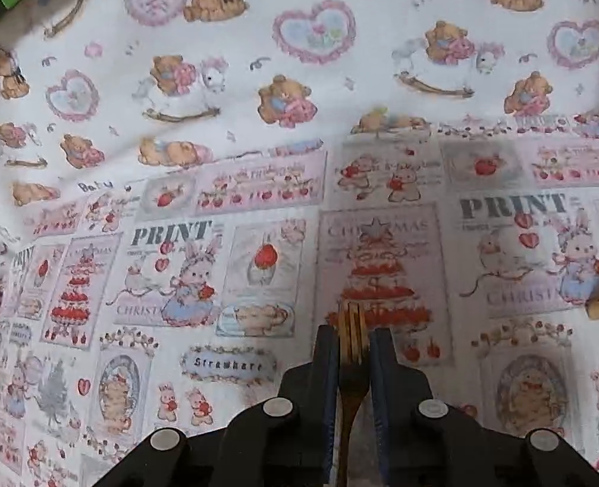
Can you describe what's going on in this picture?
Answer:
A dark gripper reaches in from the bottom of the view, with a brownish-gold fork between its two fingers. Behind it are pale fabrics printed with teddy bears, rocking horses, hearts, rabbits, strawberries and Christmas designs.
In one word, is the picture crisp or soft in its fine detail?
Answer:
Soft
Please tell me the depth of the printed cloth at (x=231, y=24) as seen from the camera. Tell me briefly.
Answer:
Its depth is about 139 mm.
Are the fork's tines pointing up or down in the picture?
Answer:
The tines are pointing up.
